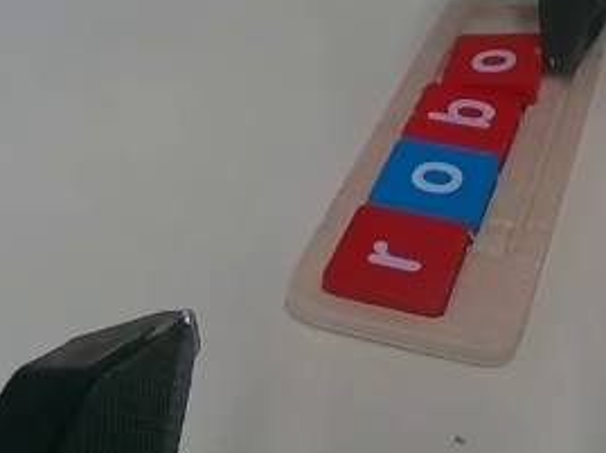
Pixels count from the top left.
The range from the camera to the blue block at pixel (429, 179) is 26.6 cm.
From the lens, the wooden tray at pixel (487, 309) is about 23.4 cm away.
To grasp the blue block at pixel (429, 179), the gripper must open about 3.4 cm.
